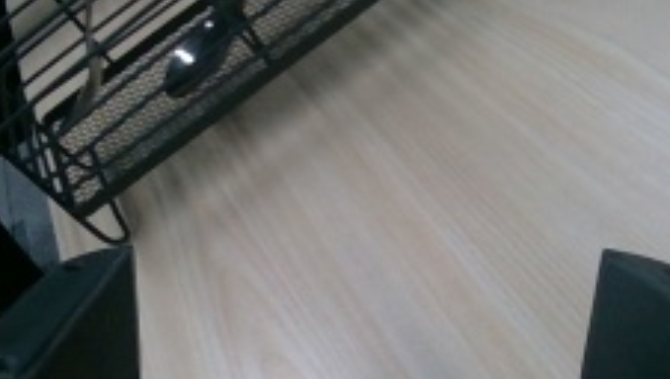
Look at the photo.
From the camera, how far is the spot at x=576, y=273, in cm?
About 19 cm

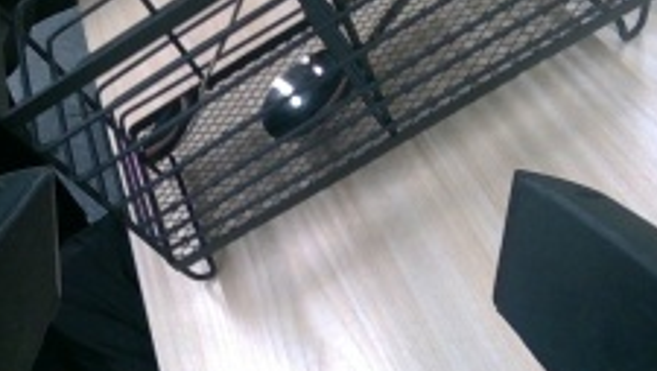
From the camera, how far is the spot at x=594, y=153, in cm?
About 25 cm

